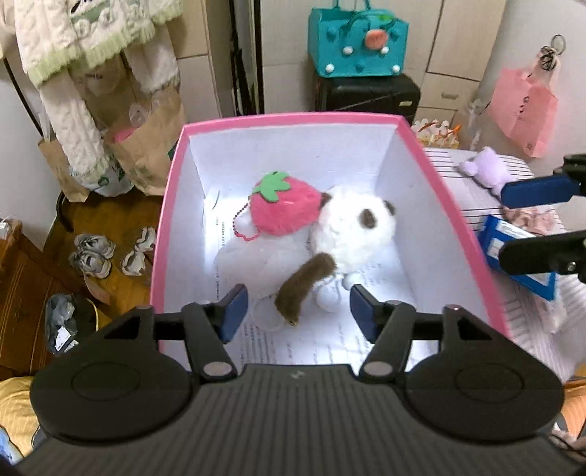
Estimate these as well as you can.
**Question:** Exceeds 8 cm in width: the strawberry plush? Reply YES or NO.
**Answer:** NO.

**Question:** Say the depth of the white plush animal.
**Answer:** Approximately 21.0 cm.

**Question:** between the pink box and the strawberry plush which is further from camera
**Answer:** The strawberry plush.

